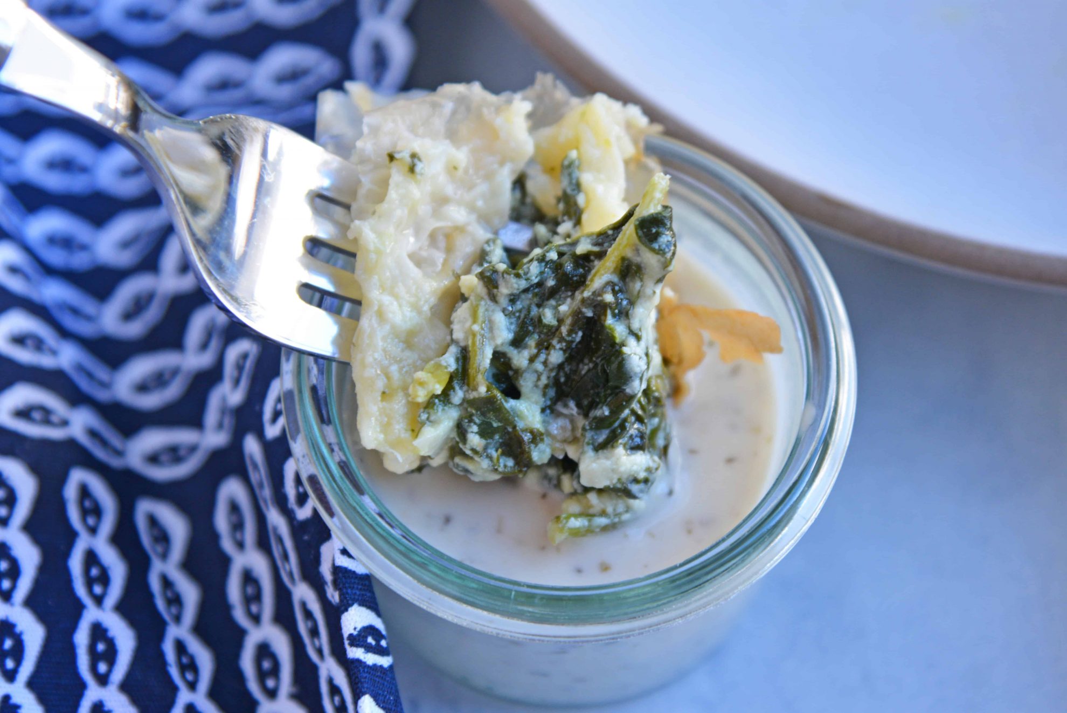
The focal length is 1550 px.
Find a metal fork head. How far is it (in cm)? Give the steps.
Pixel: (262, 223)
Edges: (163, 114), (349, 357)
Apparent size = sqrt((349 - 163)**2 + (357 - 114)**2) = 306 px
Real size ~ 3.9 cm
Depth = focal length * real size / apparent size = 1550 * 3.9 / 306 = 19.8 cm
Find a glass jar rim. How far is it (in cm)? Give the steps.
Pixel: (632, 594)
Edges: (363, 560), (853, 371)
Apparent size = sqrt((853 - 363)**2 + (560 - 371)**2) = 525 px
Real size ~ 6.8 cm
Depth = focal length * real size / apparent size = 1550 * 6.8 / 525 = 20.1 cm
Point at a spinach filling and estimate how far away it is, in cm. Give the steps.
Pixel: (558, 360)
Edges: (552, 536), (574, 152)
Apparent size = sqrt((574 - 552)**2 + (536 - 152)**2) = 385 px
Real size ~ 4.9 cm
Depth = focal length * real size / apparent size = 1550 * 4.9 / 385 = 19.7 cm
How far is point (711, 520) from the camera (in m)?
0.21
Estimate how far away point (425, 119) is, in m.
0.21
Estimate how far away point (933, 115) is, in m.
0.27
